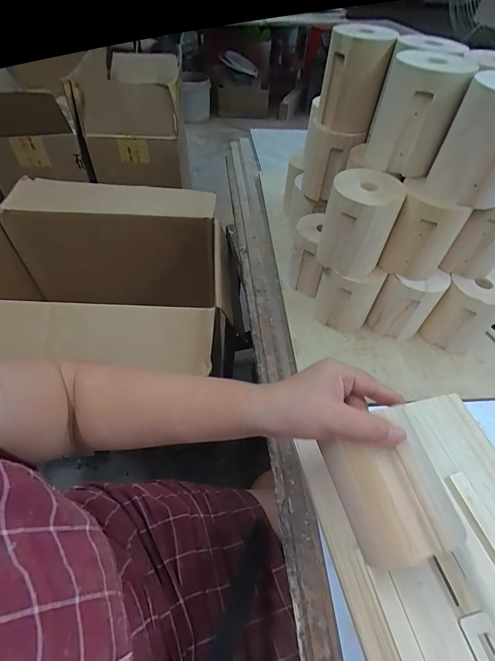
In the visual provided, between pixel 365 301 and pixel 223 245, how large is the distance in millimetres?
352

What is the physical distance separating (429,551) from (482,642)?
4.8 cm

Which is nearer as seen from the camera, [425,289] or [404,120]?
[404,120]

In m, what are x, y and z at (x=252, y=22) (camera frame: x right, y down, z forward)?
(0.026, -1.735, 1.915)

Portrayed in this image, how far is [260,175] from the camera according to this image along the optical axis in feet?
2.463

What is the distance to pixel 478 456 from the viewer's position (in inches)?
14.31

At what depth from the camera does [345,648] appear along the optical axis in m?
0.288

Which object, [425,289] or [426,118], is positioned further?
[425,289]

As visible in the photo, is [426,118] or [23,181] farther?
[23,181]

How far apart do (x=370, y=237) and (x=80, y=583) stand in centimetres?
38.7

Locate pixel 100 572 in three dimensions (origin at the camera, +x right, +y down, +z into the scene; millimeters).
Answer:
(-87, 143, 201)

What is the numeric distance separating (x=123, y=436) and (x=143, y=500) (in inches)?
6.61

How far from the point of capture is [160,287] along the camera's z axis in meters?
0.937

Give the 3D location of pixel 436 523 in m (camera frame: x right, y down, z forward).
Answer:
(0.132, 0.135, 0.238)

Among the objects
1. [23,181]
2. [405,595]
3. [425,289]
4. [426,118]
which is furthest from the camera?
[23,181]

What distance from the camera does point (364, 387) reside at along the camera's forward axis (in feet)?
0.921

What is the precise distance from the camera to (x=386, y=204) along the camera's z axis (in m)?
0.357

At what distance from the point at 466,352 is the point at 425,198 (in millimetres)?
241

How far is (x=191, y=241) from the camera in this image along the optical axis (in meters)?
0.781

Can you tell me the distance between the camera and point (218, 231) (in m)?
0.690

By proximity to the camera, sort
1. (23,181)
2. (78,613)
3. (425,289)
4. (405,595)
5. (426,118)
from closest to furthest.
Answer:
1. (78,613)
2. (405,595)
3. (426,118)
4. (425,289)
5. (23,181)

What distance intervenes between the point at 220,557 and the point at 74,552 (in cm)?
27.3

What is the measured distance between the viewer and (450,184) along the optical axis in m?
0.353
